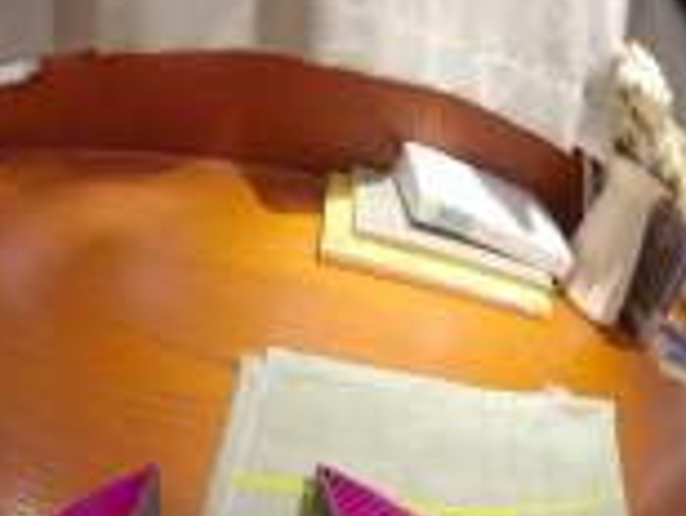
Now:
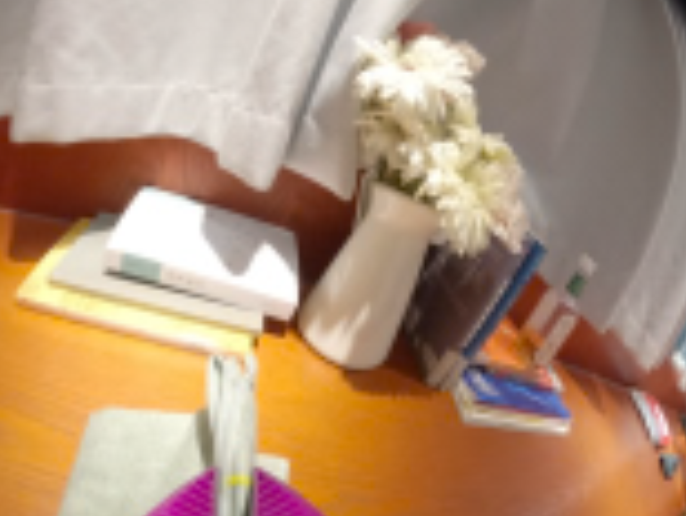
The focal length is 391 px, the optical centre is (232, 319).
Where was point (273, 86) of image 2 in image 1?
[570, 62]
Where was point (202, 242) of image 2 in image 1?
[491, 199]
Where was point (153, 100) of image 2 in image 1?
[428, 50]
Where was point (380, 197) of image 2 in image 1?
[627, 171]
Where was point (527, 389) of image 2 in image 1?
[685, 348]
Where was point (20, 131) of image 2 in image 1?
[328, 53]
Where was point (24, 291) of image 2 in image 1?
[328, 243]
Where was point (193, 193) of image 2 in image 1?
[450, 150]
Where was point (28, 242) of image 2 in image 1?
[280, 194]
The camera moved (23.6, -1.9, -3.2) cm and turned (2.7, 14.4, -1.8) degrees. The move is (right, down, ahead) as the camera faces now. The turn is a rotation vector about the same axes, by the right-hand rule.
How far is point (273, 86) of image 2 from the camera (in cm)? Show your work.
Same point in image 1: (570, 62)
Lens distortion: too large to triangulate
Estimated depth ≈ 29.7 cm
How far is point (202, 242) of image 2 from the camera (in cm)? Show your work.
Same point in image 1: (491, 199)
Lens distortion: too large to triangulate
Estimated depth ≈ 45.6 cm
